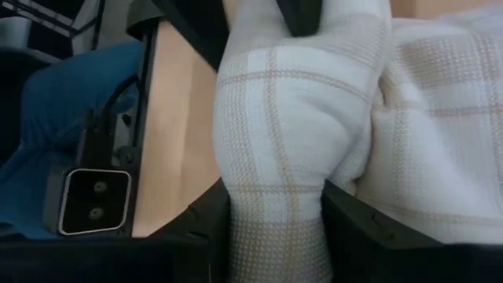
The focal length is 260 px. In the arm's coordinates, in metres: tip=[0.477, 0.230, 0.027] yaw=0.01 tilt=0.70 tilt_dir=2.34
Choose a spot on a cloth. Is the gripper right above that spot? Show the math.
Cloth: pixel (358, 105)
Going straight down, the gripper lands at: (277, 186)
Offset right in the image: about 0.034 m
Offset up in the image: about 0.030 m
Image right, in the arm's axes = (cos(yaw), sin(yaw)) = (cos(0.01), sin(0.01)) = (1.000, 0.010)
Image up, in the arm's axes = (-sin(yaw), cos(yaw)) = (-0.010, 1.000)
Move = offset right * image right + offset up * image up = 0.034 * (1.000, 0.010) + 0.030 * (-0.010, 1.000) = (0.034, 0.030) m
Goal = tip + move = (0.477, 0.230) + (0.034, 0.030) = (0.511, 0.260) m
Length of the move = sqrt(0.034^2 + 0.030^2) = 0.045 m
Lined up (within 0.02 m)? 0.045 >= 0.02, so no
